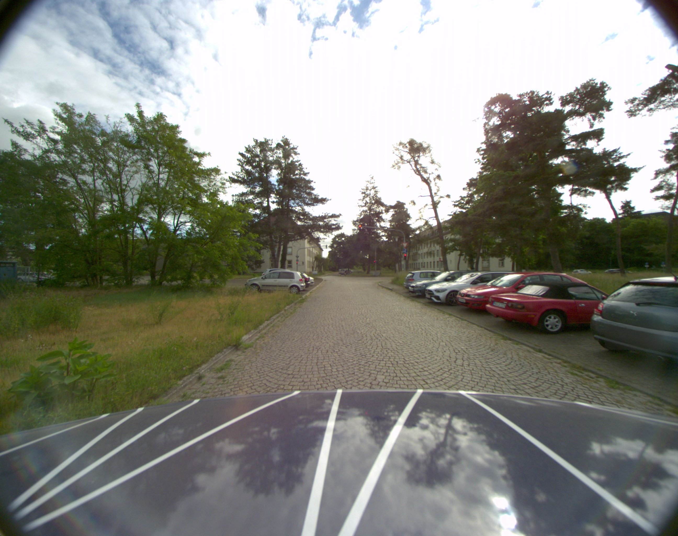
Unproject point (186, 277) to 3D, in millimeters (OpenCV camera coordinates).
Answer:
(-8329, 364, 12863)

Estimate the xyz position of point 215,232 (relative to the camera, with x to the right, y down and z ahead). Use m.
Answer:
(-7.23, -2.21, 13.77)

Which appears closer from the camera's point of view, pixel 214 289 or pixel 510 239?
pixel 214 289

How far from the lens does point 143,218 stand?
12.3 metres

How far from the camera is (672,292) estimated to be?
12.4 ft

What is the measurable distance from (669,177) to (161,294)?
68029 mm

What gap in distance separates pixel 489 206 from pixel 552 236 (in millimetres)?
4478

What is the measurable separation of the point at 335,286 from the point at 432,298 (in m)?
13.0

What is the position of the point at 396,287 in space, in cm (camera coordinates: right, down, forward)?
(486, 143, 2045)

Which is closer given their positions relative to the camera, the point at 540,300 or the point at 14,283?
the point at 540,300

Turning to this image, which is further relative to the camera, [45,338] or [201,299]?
[201,299]

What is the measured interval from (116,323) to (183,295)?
194 inches

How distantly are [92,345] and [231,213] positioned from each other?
8380mm

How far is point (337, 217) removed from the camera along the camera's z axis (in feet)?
116

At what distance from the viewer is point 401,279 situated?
74.5 ft

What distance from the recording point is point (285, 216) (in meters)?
32.4

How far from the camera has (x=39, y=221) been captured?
10.0 metres

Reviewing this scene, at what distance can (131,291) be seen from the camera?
12.4 m

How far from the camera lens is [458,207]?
4008 cm

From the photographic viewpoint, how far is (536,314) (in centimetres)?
567

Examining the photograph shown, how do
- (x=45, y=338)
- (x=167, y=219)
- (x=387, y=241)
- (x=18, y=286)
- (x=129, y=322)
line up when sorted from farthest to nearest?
(x=387, y=241)
(x=167, y=219)
(x=18, y=286)
(x=129, y=322)
(x=45, y=338)

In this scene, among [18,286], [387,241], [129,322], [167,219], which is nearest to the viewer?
[129,322]

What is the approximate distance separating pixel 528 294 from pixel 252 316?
28.3 ft
